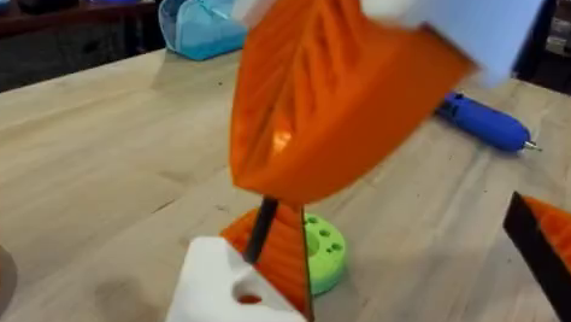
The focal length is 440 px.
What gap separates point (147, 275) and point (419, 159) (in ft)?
1.11

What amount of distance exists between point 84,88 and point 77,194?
222 millimetres

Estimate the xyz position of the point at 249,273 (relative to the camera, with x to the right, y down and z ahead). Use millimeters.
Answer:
(-10, 31, 122)

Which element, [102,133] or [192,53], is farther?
[192,53]

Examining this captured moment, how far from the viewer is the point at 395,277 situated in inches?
14.08

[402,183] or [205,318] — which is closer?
[205,318]

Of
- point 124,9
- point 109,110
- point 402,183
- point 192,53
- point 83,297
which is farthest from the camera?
point 124,9

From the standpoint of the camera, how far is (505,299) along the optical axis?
34.9 cm

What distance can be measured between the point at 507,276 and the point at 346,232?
0.15 metres

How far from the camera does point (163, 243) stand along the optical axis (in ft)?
1.19

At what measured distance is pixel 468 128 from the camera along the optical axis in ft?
1.93

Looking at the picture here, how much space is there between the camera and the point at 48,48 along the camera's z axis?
2.25m

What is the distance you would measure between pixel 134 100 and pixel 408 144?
0.35 meters

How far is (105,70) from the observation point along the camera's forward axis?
0.63m

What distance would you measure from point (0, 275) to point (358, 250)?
0.28 m

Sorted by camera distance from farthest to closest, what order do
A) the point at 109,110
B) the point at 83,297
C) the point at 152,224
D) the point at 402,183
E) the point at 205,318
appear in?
the point at 109,110
the point at 402,183
the point at 152,224
the point at 83,297
the point at 205,318

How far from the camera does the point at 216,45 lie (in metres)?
0.72

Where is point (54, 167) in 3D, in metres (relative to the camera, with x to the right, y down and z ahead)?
(-0.221, 0.006, 0.433)

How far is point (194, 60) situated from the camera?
2.280 ft

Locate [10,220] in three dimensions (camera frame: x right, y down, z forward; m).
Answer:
(-0.225, 0.049, 0.368)

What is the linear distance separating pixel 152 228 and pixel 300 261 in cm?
27.2

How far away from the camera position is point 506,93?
2.430ft

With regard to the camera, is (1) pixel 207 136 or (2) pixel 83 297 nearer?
(2) pixel 83 297
